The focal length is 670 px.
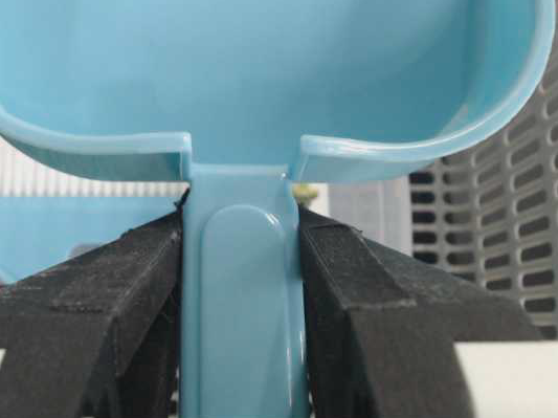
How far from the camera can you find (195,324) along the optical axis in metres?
0.128

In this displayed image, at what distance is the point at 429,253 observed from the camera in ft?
1.388

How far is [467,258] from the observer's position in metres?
0.418

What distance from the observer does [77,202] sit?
35.2cm

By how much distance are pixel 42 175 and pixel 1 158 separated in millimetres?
24

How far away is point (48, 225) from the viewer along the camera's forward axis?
34.7 cm

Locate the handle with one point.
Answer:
(244,303)

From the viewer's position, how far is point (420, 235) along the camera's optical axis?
0.423 meters

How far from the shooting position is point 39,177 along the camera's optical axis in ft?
1.155

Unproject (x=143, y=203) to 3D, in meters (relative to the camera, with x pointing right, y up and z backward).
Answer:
(-0.073, 0.003, -0.356)

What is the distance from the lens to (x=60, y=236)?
0.346m

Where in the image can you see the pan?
(247, 40)

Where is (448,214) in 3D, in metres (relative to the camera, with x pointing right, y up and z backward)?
(0.108, -0.003, -0.430)
